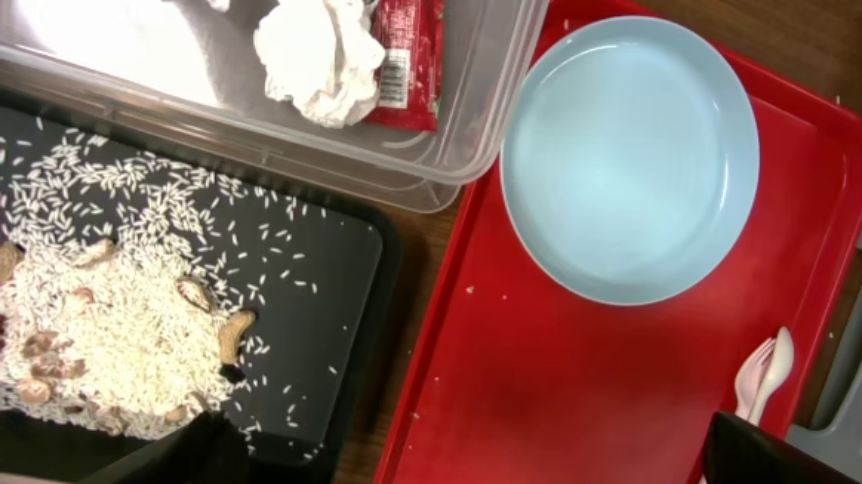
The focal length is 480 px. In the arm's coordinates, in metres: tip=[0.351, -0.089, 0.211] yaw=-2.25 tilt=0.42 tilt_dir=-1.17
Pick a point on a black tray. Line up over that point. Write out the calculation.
Black tray: at (320, 327)
Going straight down, the gripper lands at: (402, 290)
Error right in the image ~ -0.051 m
Error up in the image ~ -0.023 m
Image right, in the arm's axes = (cos(yaw), sin(yaw)) = (cos(-2.25), sin(-2.25)) = (-0.628, -0.778)
Image up, in the arm's axes = (-sin(yaw), cos(yaw)) = (0.778, -0.628)
Move = error right * image right + error up * image up = -0.051 * (-0.628, -0.778) + (-0.023) * (0.778, -0.628) = (0.014, 0.054) m
New position = tip + move = (0.351, -0.089) + (0.014, 0.054) = (0.365, -0.035) m
Length of the move = sqrt(0.014**2 + 0.054**2) = 0.056 m
Lined up already (within 0.02 m)? 0.056 >= 0.02, so no
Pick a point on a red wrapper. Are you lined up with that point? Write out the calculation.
Red wrapper: at (409, 28)
Going straight down, the gripper lands at: (402, 290)
Error right in the image ~ 0.002 m
Error up in the image ~ 0.155 m
Image right, in the arm's axes = (cos(yaw), sin(yaw)) = (cos(-2.25), sin(-2.25)) = (-0.628, -0.778)
Image up, in the arm's axes = (-sin(yaw), cos(yaw)) = (0.778, -0.628)
Move = error right * image right + error up * image up = 0.002 * (-0.628, -0.778) + 0.155 * (0.778, -0.628) = (0.119, -0.099) m
New position = tip + move = (0.351, -0.089) + (0.119, -0.099) = (0.470, -0.188) m
Length of the move = sqrt(0.119**2 + (-0.099)**2) = 0.155 m
Lined up (within 0.02 m)? 0.155 >= 0.02, so no
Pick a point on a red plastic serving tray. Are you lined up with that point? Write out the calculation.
Red plastic serving tray: at (568, 390)
Going straight down, the gripper lands at: (402, 290)
Error right in the image ~ 0.117 m
Error up in the image ~ -0.074 m
Image right, in the arm's axes = (cos(yaw), sin(yaw)) = (cos(-2.25), sin(-2.25)) = (-0.628, -0.778)
Image up, in the arm's axes = (-sin(yaw), cos(yaw)) = (0.778, -0.628)
Move = error right * image right + error up * image up = 0.117 * (-0.628, -0.778) + (-0.074) * (0.778, -0.628) = (-0.131, -0.045) m
New position = tip + move = (0.351, -0.089) + (-0.131, -0.045) = (0.220, -0.134) m
Length of the move = sqrt((-0.131)**2 + (-0.045)**2) = 0.139 m
Lined up (within 0.02 m)? 0.139 >= 0.02, so no
